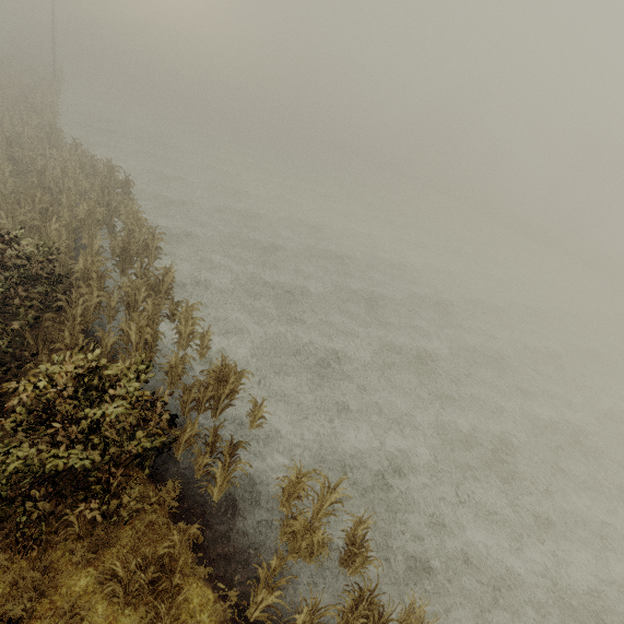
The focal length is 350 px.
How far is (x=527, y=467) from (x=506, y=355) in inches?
313

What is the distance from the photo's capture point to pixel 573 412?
16.1m

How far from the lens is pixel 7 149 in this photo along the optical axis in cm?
1873

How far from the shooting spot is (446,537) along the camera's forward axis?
913cm

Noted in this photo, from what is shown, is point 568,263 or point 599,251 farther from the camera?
point 599,251

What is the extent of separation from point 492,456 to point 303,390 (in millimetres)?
7185

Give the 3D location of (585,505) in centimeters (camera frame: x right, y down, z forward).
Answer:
(939, 665, 1144)

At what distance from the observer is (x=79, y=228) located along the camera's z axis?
51.2 ft

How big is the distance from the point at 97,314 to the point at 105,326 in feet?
2.46

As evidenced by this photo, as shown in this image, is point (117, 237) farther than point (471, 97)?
No

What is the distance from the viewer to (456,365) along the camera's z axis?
16.5 metres

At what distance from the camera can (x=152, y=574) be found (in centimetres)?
638

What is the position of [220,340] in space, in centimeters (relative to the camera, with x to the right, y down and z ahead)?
(-343, 109, 1327)

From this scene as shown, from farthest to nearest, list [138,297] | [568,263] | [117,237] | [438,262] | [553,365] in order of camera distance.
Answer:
1. [568,263]
2. [438,262]
3. [553,365]
4. [117,237]
5. [138,297]

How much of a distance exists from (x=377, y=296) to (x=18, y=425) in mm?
16945

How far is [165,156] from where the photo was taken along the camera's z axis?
3143 cm

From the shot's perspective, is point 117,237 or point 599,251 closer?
point 117,237

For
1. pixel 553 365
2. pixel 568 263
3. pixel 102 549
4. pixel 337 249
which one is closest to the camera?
pixel 102 549

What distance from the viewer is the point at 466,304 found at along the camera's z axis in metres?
23.3

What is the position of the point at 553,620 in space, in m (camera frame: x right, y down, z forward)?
(5.91, 7.54, 8.09)

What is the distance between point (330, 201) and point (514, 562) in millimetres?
33195
